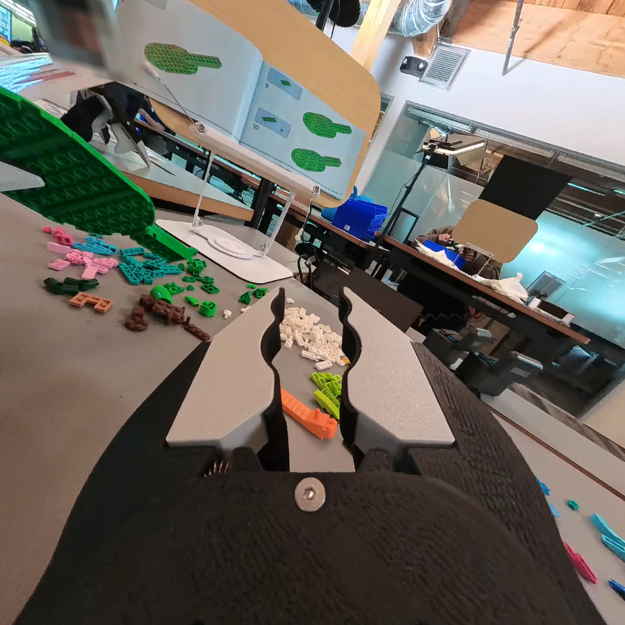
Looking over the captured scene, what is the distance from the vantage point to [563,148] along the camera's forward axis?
276.2cm

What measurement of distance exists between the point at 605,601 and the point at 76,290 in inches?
18.58

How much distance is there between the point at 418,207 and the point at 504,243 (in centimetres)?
247.7

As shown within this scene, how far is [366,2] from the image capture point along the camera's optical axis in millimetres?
2719

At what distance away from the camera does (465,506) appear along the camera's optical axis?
0.159ft

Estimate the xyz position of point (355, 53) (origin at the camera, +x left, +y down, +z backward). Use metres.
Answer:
(-0.391, -2.368, -2.398)

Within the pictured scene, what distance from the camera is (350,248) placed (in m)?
1.850

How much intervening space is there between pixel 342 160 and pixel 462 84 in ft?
13.000

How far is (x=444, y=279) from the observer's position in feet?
5.274

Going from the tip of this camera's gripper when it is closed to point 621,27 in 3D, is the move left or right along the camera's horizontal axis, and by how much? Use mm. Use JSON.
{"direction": "right", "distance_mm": 2850}

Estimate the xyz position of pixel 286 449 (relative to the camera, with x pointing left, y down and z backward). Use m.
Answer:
(0.018, 0.095, -0.182)

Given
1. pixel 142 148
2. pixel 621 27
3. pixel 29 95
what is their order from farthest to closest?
pixel 621 27
pixel 142 148
pixel 29 95

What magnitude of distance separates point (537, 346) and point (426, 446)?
1.963 meters

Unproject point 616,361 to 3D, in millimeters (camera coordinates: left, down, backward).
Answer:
(-3432, 549, -2959)

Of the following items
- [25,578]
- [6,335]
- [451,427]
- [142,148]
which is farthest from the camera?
[142,148]

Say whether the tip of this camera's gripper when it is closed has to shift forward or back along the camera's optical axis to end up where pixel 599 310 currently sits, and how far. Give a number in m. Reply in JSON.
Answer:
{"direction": "forward", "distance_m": 2.785}

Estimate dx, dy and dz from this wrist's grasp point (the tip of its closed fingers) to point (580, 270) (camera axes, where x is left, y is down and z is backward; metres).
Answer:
(-3.027, -0.454, -2.804)

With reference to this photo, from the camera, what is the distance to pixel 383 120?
3.554 metres

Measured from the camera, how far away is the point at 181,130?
1.228 ft

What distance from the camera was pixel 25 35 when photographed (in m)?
2.665

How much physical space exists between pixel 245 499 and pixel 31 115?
15.5 cm

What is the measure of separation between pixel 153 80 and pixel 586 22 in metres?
4.344

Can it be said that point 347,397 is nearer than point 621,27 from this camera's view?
Yes

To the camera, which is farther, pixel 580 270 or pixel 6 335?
pixel 580 270

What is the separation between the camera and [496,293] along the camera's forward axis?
1397mm

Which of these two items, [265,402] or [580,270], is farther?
[580,270]

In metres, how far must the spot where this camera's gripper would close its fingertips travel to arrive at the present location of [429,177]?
4.041
